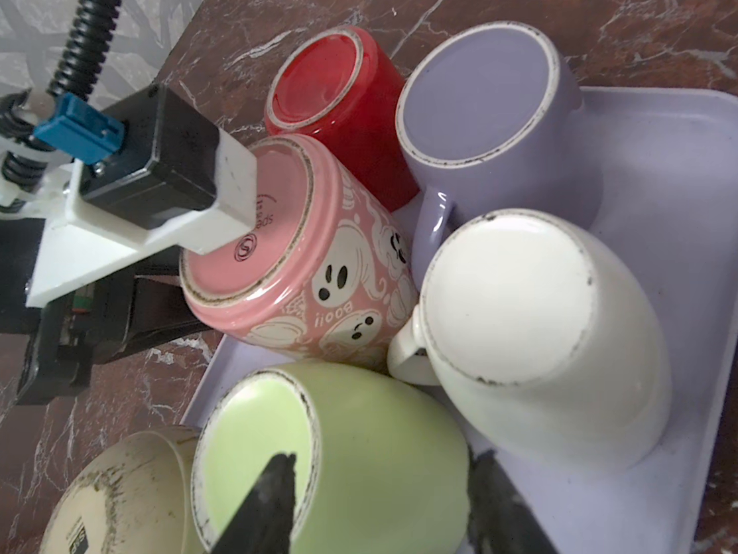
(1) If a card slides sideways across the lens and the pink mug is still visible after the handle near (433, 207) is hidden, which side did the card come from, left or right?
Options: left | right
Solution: right
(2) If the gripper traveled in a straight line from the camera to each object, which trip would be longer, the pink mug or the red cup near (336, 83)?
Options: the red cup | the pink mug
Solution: the red cup
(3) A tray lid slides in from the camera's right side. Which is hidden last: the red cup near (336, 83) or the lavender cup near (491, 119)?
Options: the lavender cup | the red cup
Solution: the red cup
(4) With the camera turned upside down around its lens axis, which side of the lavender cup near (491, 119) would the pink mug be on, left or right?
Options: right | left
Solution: right
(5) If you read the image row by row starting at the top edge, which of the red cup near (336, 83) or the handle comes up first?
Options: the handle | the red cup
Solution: the red cup
